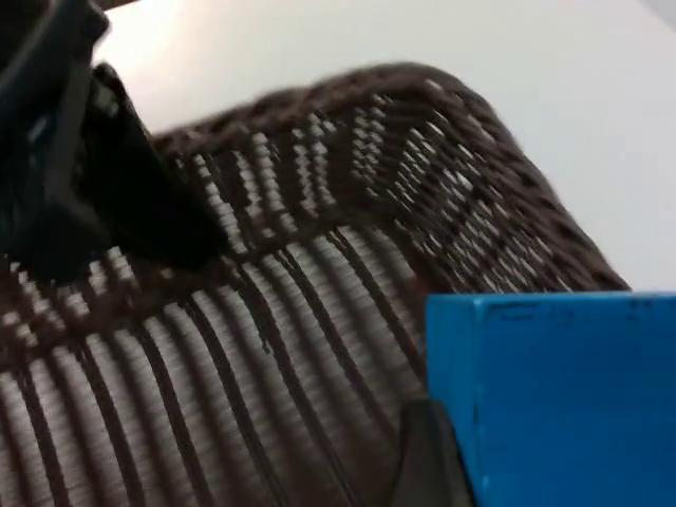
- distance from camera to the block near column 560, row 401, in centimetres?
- about 8.6 centimetres
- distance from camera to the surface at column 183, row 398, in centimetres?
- about 37.6 centimetres
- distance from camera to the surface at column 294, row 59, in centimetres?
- about 60.5 centimetres
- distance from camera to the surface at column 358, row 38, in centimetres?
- about 61.9 centimetres
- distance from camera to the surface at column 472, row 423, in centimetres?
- about 8.7 centimetres
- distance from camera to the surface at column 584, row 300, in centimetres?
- about 8.8 centimetres
